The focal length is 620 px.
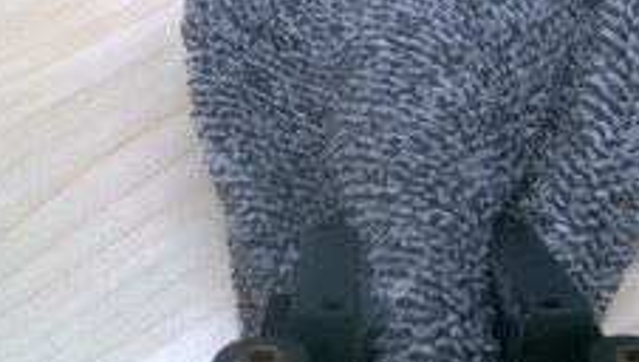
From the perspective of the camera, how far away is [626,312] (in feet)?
0.424

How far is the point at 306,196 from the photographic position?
3.91 inches

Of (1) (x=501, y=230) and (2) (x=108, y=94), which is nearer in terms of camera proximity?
(1) (x=501, y=230)

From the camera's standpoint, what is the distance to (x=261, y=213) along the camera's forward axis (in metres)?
0.099

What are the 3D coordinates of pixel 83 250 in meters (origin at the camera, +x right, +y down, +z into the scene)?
(-0.052, 0.016, 0.138)

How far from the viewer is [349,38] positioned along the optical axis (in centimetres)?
10.0

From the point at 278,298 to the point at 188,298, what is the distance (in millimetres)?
51

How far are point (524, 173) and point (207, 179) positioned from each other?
0.253ft

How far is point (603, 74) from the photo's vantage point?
94 millimetres

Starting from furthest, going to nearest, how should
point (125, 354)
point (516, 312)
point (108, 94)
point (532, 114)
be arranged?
point (108, 94) → point (125, 354) → point (532, 114) → point (516, 312)

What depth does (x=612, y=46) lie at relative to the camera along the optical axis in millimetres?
94

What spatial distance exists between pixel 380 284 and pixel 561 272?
2.4 centimetres

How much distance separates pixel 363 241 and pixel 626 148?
4.4 centimetres

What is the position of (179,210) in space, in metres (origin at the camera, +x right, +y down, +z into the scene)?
(-0.032, 0.007, 0.142)

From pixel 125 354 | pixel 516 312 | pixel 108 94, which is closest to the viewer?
pixel 516 312

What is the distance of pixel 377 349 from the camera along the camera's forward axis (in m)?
0.077

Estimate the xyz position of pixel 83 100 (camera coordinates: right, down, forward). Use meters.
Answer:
(-0.058, -0.019, 0.156)

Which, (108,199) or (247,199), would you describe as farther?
(108,199)

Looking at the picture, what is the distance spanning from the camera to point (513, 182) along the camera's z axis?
0.307ft

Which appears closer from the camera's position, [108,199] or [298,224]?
[298,224]

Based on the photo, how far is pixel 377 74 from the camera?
0.095m

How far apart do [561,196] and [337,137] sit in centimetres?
3.6
